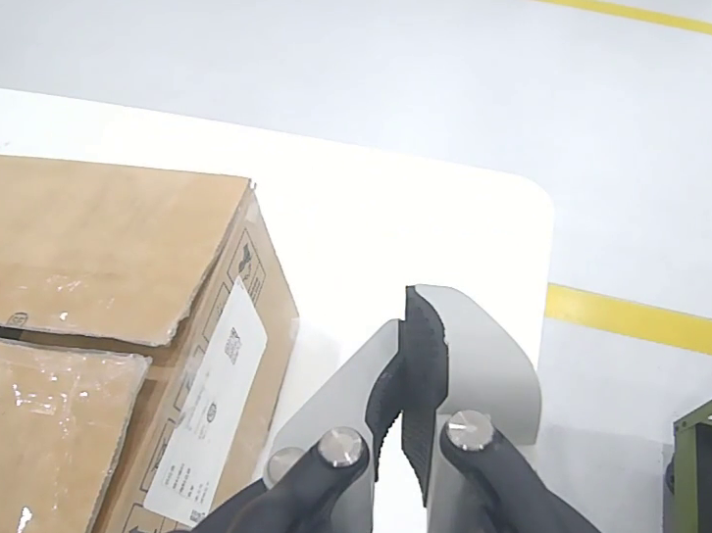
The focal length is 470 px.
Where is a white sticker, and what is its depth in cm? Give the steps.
Pixel: (195, 454)
Opposite edges: (171, 518), (255, 310)
Size in pixels = sqrt((255 - 171)**2 + (518 - 310)**2) = 224 px
Physical size ~ 12.8 cm
Distance from the camera = focal length * physical size / size in pixels = 470 * 12.8 / 224 = 26.9 cm
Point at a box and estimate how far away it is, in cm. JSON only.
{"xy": [42, 361], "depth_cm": 21.2}
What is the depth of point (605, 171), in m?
1.375
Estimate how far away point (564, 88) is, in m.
1.559
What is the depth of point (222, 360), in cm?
26.8
